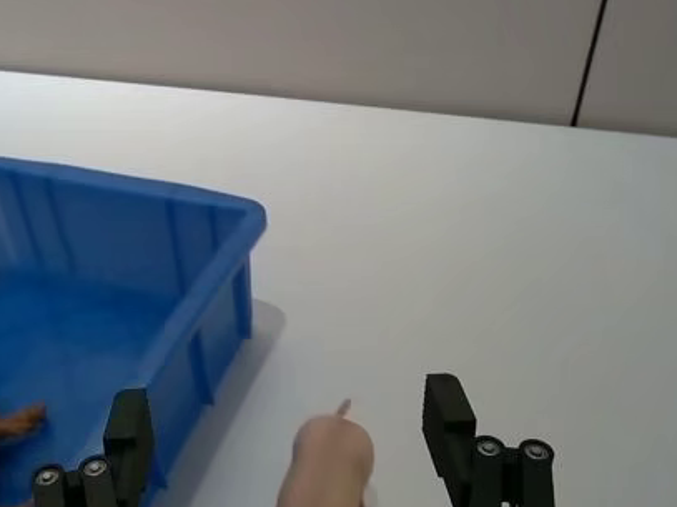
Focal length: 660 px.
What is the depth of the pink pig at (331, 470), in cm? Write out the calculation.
True size ≈ 2.9 cm
Endpoints: (290, 464), (370, 476)
Size in pixels = √((370 - 290)² + (476 - 464)²) = 81 px
Distance from the camera = focal length × true size / size in pixels = 660 × 2.9 / 81 = 23.6 cm
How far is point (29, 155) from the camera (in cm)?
51.5
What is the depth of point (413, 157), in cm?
49.0
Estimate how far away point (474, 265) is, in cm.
39.0
